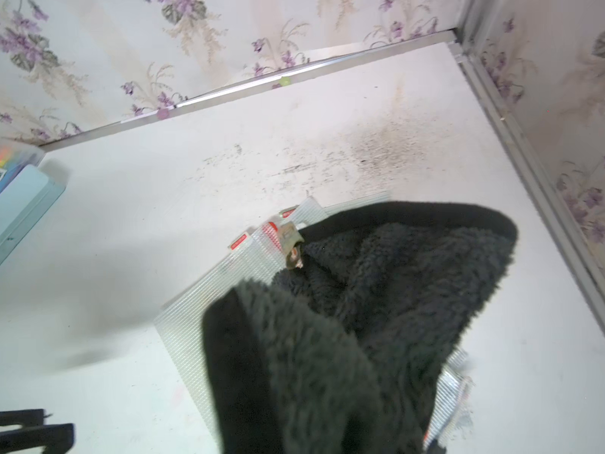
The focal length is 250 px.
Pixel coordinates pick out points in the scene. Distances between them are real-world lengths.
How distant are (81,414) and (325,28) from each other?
598mm

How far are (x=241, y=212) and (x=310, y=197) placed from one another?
0.326 ft

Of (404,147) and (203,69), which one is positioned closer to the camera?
(404,147)

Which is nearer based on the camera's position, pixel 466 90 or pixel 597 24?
pixel 597 24

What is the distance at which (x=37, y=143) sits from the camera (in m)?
0.506

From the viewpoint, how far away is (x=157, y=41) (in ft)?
1.300

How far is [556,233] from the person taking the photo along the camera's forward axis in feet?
1.029

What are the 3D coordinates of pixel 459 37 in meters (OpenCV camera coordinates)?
(0.277, -0.311, 0.440)

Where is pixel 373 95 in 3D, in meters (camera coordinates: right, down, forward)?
(0.111, -0.191, 0.393)

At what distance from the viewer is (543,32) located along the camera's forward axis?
0.327 metres

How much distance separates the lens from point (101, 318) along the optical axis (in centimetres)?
33.7

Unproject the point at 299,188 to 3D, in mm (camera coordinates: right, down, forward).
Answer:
(-4, -51, 361)

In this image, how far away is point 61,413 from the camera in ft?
1.006

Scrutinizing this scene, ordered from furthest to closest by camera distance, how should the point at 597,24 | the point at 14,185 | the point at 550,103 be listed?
1. the point at 14,185
2. the point at 550,103
3. the point at 597,24

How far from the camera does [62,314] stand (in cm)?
34.8

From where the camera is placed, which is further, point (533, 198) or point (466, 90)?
point (466, 90)

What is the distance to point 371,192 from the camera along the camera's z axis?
34.4 cm

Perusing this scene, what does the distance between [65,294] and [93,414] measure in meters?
0.154

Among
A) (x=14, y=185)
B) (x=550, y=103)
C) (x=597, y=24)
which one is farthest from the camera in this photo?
(x=14, y=185)

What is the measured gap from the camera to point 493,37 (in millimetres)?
410

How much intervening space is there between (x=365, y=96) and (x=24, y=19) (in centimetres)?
48.1

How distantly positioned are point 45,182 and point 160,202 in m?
0.190
